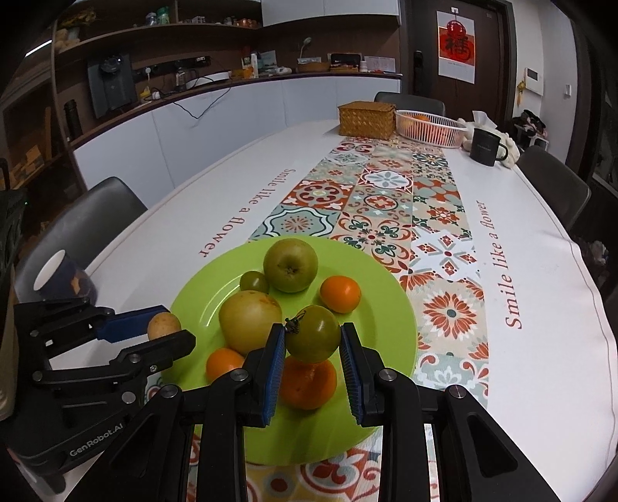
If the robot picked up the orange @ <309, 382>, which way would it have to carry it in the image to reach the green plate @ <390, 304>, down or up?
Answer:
Up.
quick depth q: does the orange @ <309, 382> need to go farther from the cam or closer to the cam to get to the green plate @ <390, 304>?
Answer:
Farther.
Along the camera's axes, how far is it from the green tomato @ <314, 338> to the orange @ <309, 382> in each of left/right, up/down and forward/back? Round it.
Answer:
Left by 0 centimeters; down by 4 centimeters; forward by 3 centimeters.
